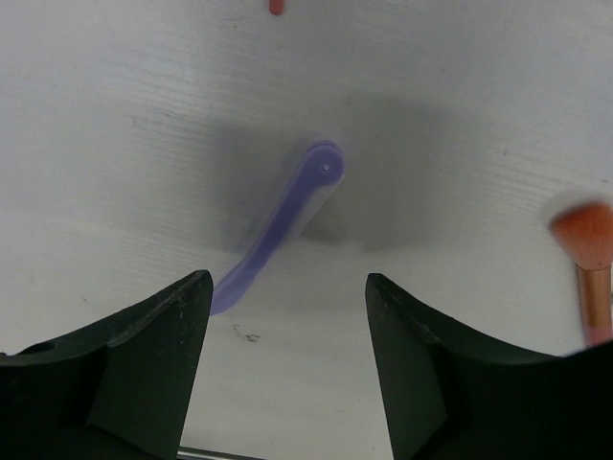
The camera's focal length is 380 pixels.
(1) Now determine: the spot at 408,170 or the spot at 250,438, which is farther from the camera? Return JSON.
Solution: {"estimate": "spot at 250,438"}
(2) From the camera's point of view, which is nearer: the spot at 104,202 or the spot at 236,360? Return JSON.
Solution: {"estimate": "spot at 104,202"}
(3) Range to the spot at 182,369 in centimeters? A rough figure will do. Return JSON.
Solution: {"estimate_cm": 11}
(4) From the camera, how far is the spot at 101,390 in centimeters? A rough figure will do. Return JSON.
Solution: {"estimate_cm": 7}
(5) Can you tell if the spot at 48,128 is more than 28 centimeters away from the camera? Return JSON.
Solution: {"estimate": false}
